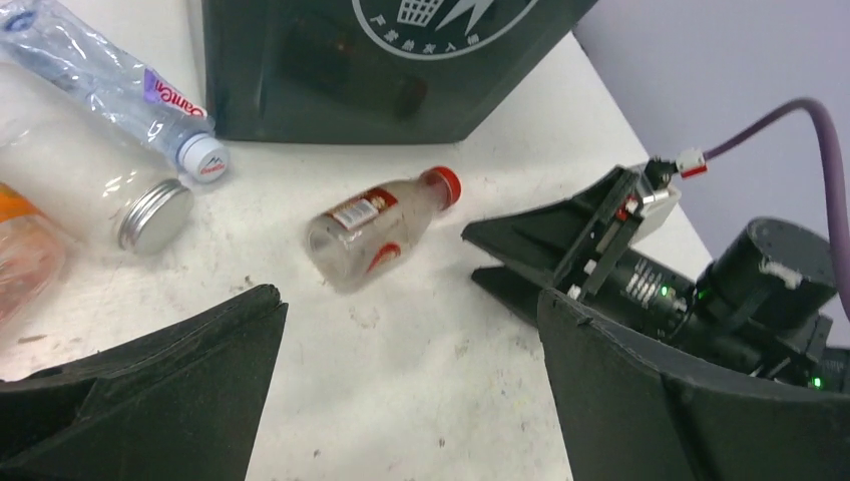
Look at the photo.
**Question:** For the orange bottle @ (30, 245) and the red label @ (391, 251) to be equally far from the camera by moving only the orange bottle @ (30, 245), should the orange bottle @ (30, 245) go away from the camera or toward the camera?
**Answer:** away from the camera

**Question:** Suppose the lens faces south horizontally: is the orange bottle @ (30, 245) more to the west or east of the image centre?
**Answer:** east

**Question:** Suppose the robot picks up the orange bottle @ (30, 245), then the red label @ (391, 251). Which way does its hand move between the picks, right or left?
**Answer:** right

